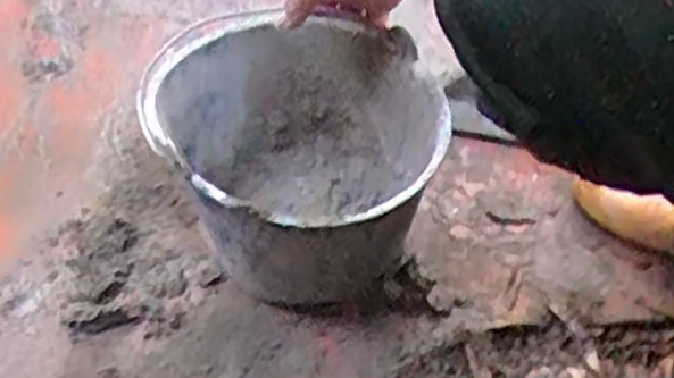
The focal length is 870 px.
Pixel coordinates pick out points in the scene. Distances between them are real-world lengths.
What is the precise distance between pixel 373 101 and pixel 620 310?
307 mm

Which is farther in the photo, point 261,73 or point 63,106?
point 63,106

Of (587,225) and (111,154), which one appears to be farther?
(111,154)

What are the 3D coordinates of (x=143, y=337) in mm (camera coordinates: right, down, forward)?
(-177, 136, 794)

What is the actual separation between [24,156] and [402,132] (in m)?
0.452

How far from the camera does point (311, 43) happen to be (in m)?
0.860

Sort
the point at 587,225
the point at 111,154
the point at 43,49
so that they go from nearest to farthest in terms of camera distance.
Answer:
1. the point at 587,225
2. the point at 111,154
3. the point at 43,49

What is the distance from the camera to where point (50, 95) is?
1.067 meters

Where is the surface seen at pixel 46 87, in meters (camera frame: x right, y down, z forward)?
(-0.357, -0.124, 1.077)

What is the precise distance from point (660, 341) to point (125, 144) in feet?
2.000

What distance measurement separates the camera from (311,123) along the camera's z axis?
2.934 ft

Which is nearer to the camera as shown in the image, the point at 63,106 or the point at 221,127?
the point at 221,127

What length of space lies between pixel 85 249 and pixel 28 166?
0.159 meters

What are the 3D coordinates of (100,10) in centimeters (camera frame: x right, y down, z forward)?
(-32.2, -24.3, 119.5)

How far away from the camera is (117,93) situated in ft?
3.491

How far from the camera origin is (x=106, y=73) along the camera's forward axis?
1.098 metres

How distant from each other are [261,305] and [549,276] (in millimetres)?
271

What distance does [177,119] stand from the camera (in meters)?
0.839

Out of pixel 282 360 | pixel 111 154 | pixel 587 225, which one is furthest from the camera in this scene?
pixel 111 154

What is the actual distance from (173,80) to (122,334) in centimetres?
24.1

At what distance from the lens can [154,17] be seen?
1.181 meters

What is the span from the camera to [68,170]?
3.184 feet

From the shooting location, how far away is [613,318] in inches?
30.86
